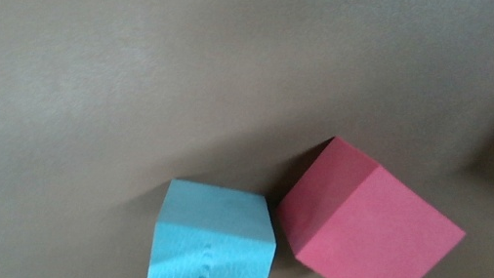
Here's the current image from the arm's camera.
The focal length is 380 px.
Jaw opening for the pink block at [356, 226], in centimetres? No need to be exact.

8cm wide.

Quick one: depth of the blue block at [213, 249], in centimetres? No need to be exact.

18cm or so.

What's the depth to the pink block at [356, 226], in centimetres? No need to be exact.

Around 18cm.

